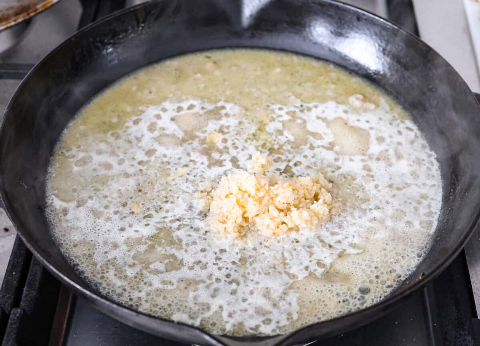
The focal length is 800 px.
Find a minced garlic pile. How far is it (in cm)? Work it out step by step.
Position in the image: (267, 202)
Edge pixels: (206, 205), (331, 199)
Apparent size = sqrt((331 - 206)**2 + (205 - 199)**2) = 125 px
Real size ~ 7.3 cm
Depth = focal length * real size / apparent size = 800 * 7.3 / 125 = 46.7 cm
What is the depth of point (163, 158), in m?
0.516
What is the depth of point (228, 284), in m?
0.452
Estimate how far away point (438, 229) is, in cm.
48.0
